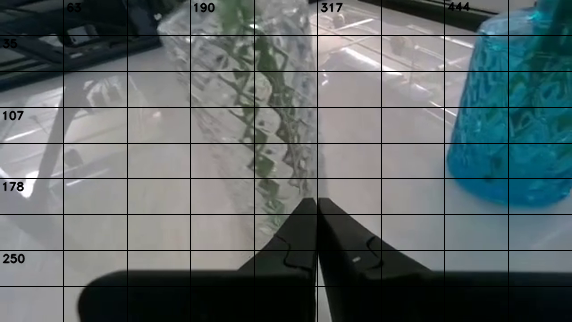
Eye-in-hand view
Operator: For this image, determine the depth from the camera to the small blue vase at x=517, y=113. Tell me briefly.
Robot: 5.3 inches.
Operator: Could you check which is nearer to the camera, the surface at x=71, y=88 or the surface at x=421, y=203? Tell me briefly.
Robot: Closer: the surface at x=421, y=203
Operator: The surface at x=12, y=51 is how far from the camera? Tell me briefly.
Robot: Looks like 18.0 inches.
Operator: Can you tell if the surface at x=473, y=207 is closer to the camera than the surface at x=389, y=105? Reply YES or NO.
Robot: YES
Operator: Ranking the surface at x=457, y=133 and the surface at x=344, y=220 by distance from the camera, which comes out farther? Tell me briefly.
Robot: the surface at x=457, y=133
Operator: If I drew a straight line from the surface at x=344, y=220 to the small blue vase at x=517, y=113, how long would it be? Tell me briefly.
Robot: I get 4.4 inches.
